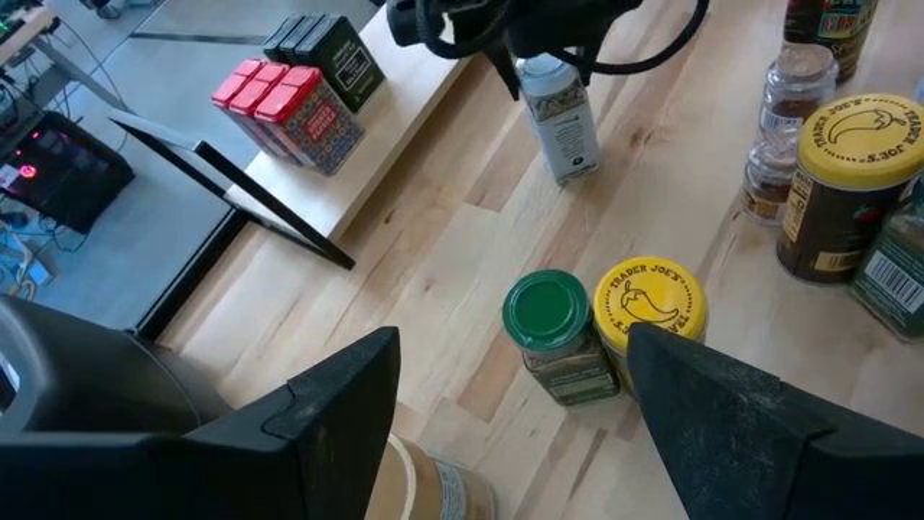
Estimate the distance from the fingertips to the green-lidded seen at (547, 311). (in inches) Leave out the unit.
4.9
